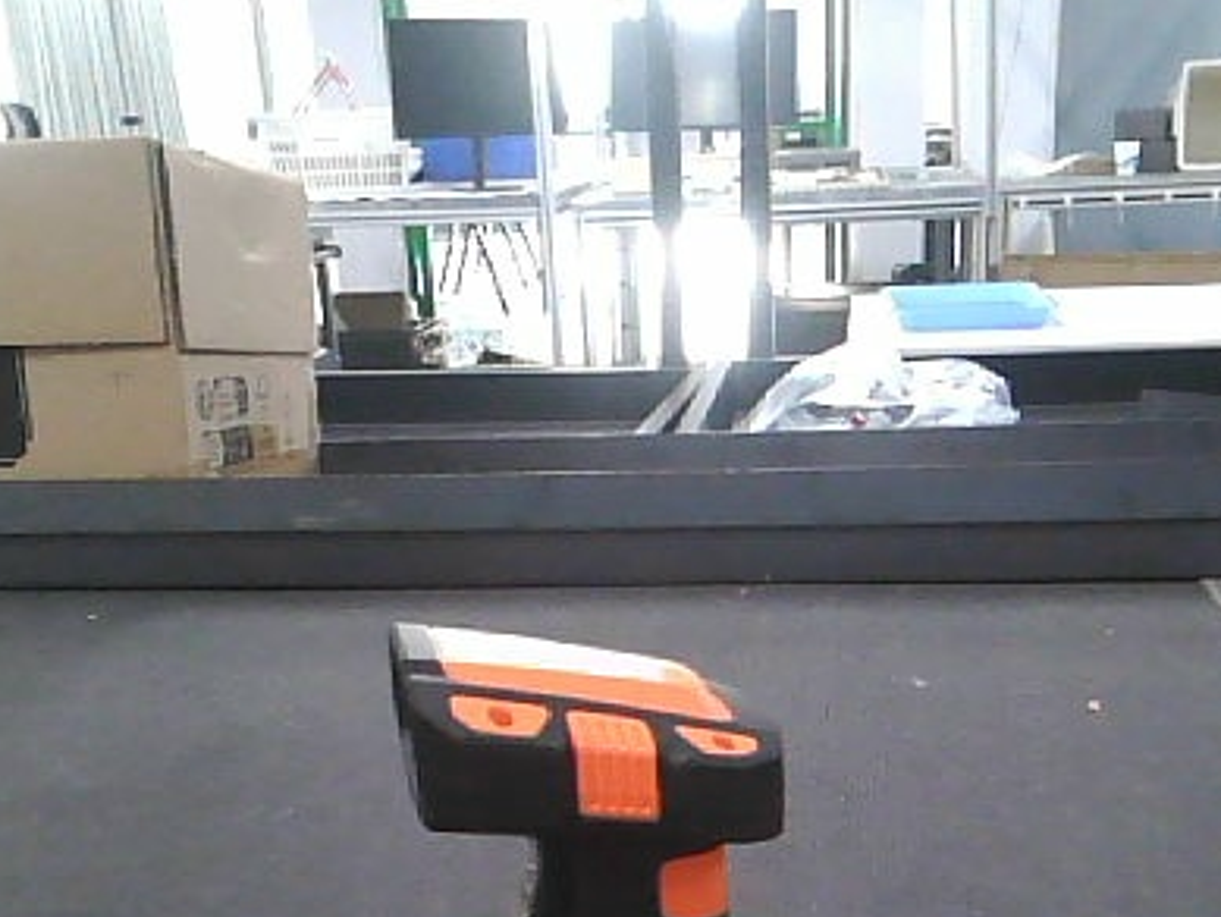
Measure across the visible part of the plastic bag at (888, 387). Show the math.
Real size ≈ 26.7 cm
Opposite edges: (769, 390), (1005, 385)
Apparent size = √((1005 - 769)² + (390 - 385)²) = 236 px
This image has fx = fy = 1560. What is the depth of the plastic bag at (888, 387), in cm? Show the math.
Distance from the camera = focal length · real size / apparent size = 1560 · 26.7 / 236 = 176.5 cm
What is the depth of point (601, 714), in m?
0.370
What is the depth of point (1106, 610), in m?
0.939
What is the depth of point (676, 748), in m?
0.369
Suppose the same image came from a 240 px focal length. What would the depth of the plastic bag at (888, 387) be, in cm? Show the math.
Distance from the camera = focal length · real size / apparent size = 240 · 26.7 / 236 = 27.2 cm
